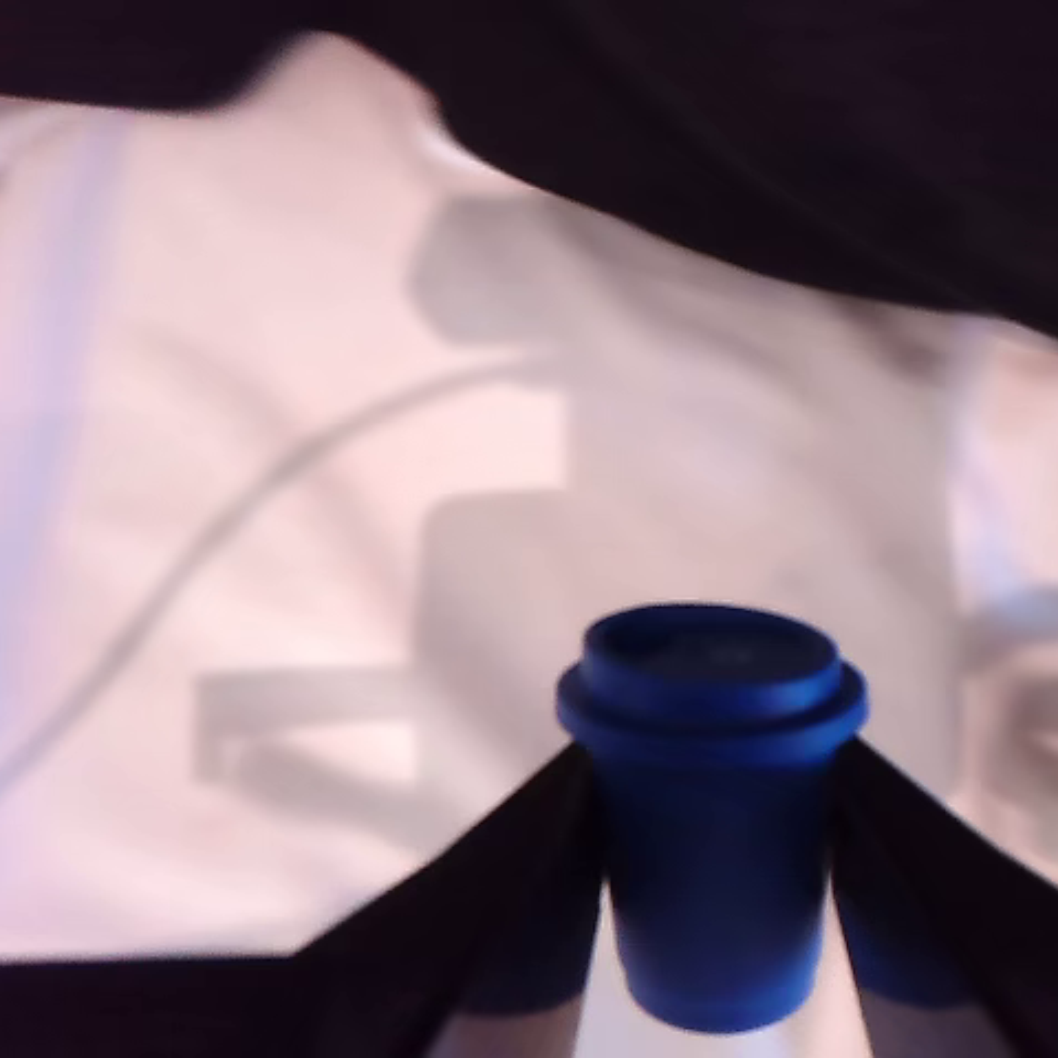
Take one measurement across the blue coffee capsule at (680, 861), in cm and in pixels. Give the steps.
Physical size ≈ 4.9 cm
Opposite edges: (651, 1014), (730, 605)
Size in the image = sqrt((730 - 651)^2 + (1014 - 605)^2) = 417 px
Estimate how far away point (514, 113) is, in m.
0.200
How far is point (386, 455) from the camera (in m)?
0.190
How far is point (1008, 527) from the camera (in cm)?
21.9
